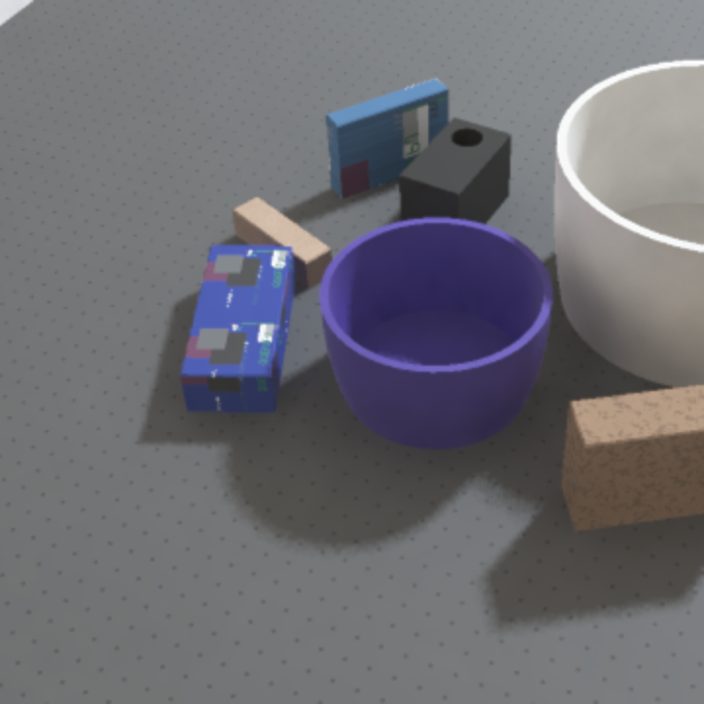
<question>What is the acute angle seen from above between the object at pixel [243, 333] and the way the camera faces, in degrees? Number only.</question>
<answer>7</answer>
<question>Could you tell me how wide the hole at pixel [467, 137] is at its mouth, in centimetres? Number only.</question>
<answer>1.7</answer>
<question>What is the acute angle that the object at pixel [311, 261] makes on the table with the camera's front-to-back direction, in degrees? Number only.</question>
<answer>38</answer>
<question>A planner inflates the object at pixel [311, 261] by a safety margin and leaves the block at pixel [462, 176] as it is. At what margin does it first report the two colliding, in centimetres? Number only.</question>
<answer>4.6</answer>
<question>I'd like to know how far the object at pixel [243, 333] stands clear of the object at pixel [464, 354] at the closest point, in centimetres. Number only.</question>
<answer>2.4</answer>
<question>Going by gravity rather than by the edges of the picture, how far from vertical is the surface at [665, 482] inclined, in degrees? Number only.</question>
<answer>0</answer>
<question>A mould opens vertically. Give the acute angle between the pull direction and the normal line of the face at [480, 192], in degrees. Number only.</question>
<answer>90</answer>
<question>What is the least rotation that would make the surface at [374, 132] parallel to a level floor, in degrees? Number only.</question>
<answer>90</answer>
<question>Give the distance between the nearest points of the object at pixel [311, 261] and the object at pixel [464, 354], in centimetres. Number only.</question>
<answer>4.3</answer>
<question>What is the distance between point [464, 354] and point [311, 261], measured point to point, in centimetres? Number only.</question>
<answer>9.6</answer>
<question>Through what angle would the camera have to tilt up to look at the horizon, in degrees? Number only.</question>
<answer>44</answer>
